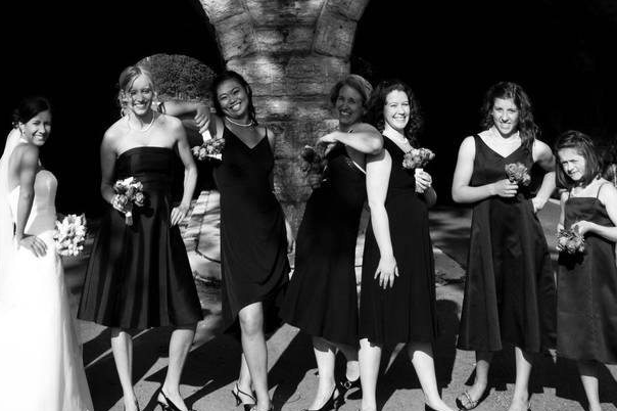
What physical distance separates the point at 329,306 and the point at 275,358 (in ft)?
4.25

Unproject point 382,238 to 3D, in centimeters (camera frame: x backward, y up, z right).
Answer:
(-440, -17, 38)

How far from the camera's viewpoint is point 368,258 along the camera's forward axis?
454 centimetres

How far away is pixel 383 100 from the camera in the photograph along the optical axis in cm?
459

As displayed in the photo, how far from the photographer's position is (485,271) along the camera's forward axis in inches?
184

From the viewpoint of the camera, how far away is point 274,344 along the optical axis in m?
6.00

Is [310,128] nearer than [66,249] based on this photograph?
No

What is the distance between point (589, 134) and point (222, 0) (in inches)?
297

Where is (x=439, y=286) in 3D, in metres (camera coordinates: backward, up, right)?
(-7.63, -0.73, 1.17)

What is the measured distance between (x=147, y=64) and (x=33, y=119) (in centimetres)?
2500

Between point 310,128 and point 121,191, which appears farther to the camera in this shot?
point 310,128

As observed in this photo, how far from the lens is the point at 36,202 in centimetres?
427

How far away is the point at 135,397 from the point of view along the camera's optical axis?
14.8 feet

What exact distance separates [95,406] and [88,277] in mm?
784

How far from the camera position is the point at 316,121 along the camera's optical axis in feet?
27.9

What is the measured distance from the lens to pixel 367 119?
4659 mm

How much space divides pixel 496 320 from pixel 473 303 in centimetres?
15

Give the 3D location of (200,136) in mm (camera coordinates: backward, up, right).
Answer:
(-5000, 407, -637)

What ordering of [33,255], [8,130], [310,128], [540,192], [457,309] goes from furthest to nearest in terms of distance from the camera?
[8,130], [310,128], [457,309], [540,192], [33,255]

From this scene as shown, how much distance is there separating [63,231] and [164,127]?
841 millimetres

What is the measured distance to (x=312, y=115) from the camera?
334 inches

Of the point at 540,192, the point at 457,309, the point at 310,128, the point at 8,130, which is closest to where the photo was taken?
the point at 540,192

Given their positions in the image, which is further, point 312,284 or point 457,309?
point 457,309
